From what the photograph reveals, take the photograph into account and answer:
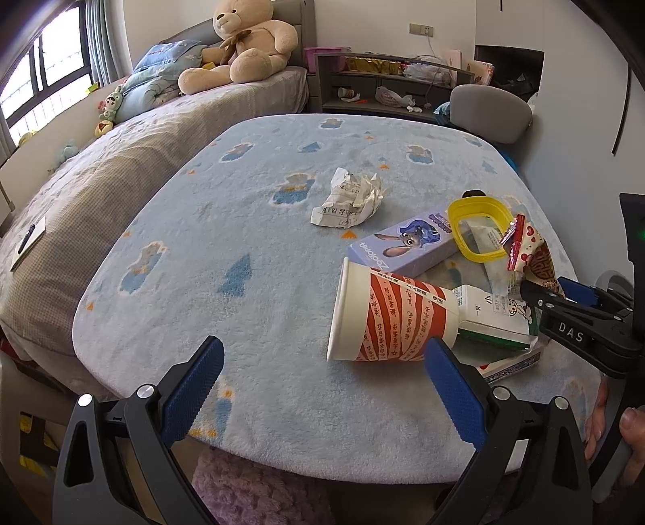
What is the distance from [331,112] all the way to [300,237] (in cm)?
121.0

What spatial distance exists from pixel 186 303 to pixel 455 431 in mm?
260

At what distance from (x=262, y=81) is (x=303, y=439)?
4.195ft

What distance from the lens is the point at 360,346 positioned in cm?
13.6

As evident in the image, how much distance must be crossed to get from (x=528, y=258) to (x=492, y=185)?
0.267 m

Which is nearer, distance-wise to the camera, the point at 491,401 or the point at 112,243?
the point at 491,401

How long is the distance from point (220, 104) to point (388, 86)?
107.0cm

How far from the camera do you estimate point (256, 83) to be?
0.892 m

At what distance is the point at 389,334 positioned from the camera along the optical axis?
0.134 meters

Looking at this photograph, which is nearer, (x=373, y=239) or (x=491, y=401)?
(x=491, y=401)

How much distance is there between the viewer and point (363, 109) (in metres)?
1.109

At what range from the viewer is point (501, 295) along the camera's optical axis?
182mm

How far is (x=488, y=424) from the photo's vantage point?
5.1 cm

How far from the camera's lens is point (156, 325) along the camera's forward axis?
200mm

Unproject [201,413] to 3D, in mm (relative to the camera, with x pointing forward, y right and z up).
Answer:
(148, -94, -114)

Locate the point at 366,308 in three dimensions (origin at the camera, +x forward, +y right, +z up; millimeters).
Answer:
(135, 24, -26)

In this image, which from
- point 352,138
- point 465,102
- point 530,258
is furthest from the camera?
point 465,102

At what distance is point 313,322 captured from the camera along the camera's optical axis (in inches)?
7.87

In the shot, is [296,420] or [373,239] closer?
[296,420]

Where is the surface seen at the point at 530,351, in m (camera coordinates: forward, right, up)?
(0.138, 0.169, -0.069)

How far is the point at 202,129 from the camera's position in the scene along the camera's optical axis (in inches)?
24.67

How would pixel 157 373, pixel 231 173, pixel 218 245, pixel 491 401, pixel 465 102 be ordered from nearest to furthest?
pixel 491 401 → pixel 157 373 → pixel 218 245 → pixel 231 173 → pixel 465 102
